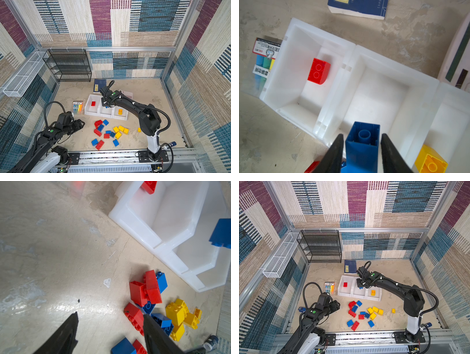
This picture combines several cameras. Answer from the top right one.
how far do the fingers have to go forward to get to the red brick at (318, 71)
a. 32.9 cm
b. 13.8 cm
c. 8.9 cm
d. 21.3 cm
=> b. 13.8 cm
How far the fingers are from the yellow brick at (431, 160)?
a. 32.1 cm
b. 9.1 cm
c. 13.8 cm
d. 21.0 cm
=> c. 13.8 cm
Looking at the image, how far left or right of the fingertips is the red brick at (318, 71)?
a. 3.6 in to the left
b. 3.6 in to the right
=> a. 3.6 in to the left
